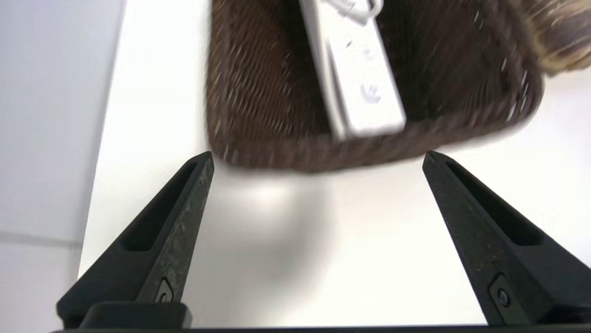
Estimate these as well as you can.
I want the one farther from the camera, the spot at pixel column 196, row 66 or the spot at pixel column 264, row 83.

the spot at pixel column 196, row 66

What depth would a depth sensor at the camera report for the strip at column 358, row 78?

235 millimetres

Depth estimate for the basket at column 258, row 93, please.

259 millimetres

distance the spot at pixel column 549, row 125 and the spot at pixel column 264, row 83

252 millimetres

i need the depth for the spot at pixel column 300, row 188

286 millimetres

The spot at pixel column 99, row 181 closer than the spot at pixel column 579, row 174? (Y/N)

N

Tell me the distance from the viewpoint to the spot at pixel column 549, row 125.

255 millimetres

